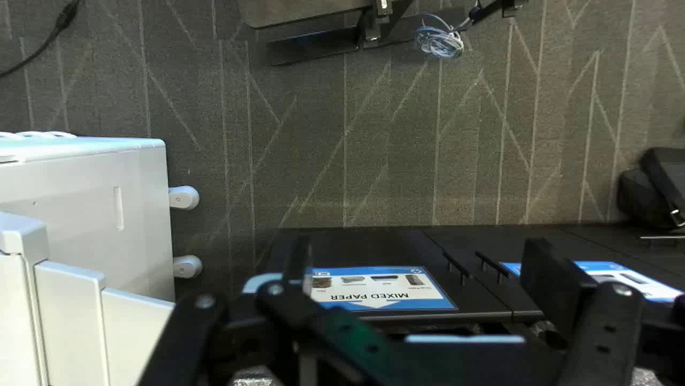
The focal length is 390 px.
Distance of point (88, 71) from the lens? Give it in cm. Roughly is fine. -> about 118 centimetres
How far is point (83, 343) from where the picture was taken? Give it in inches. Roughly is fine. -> about 17 inches
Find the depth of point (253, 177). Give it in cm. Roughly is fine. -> about 127 centimetres
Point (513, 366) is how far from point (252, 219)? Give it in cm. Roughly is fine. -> about 126 centimetres
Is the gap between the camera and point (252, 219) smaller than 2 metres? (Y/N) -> Y
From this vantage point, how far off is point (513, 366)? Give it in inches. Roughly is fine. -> about 3 inches
